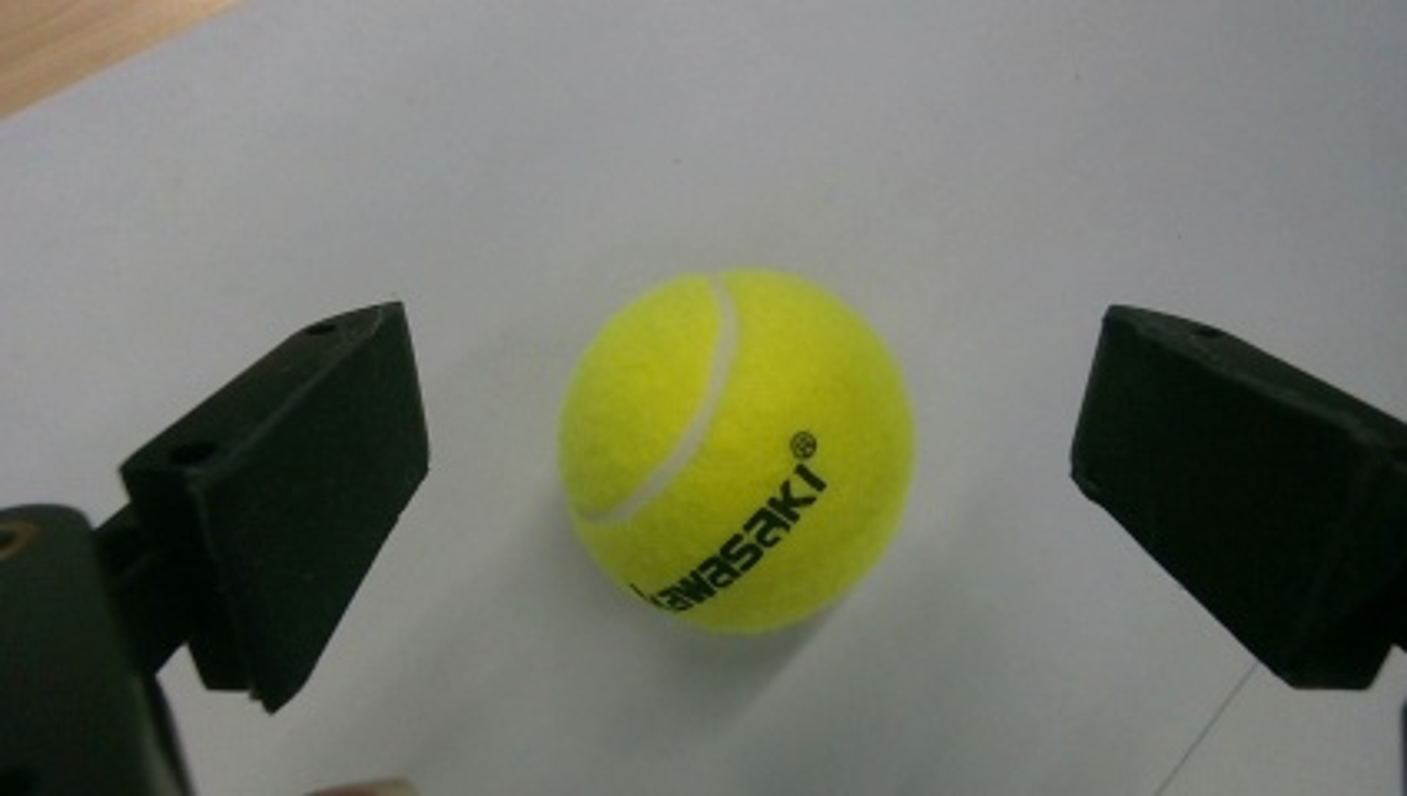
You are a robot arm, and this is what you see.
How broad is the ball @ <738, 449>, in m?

0.058 m

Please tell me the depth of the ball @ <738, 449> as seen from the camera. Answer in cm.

10.2 cm

